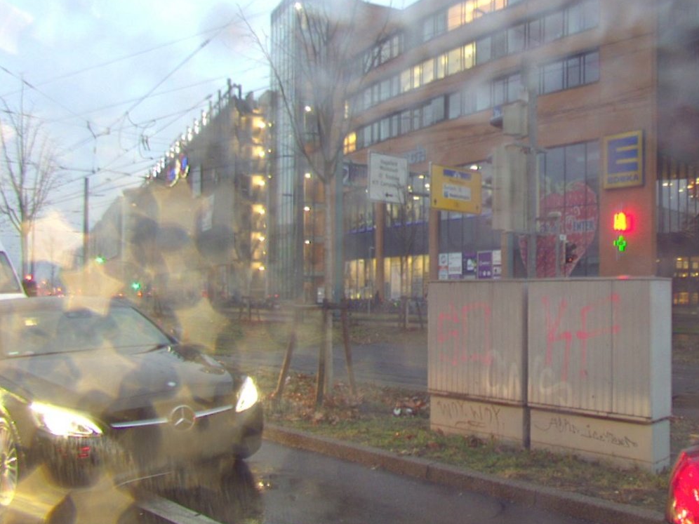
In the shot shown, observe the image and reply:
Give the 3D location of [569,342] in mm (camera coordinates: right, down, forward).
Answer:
(1795, 642, 5522)

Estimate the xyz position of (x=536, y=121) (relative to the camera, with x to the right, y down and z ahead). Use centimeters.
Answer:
(245, -179, 893)

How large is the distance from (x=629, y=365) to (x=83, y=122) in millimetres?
24787

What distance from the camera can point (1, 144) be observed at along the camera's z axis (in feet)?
57.7

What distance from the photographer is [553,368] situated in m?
5.61

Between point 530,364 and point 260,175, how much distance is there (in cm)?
7699

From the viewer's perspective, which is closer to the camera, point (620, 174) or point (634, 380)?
point (634, 380)

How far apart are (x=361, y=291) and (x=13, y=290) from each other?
50381 mm

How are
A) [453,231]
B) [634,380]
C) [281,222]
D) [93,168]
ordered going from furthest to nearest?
1. [281,222]
2. [453,231]
3. [93,168]
4. [634,380]

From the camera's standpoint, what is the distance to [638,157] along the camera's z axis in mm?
37124

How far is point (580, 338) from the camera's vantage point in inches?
214

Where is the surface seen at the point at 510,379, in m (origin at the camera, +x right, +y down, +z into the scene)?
(1.40, 0.99, 5.93)

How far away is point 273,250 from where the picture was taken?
7163cm

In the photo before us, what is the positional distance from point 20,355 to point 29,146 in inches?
506

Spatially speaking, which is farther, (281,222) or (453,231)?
(281,222)

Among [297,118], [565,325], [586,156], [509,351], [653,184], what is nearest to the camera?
[565,325]

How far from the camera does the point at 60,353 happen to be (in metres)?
7.83

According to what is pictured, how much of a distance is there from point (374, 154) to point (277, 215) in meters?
41.0

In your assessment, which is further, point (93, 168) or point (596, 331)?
point (93, 168)

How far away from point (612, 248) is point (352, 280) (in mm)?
28506

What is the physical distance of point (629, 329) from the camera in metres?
5.08

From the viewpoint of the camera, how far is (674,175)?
156 ft

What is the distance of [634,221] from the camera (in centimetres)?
3741
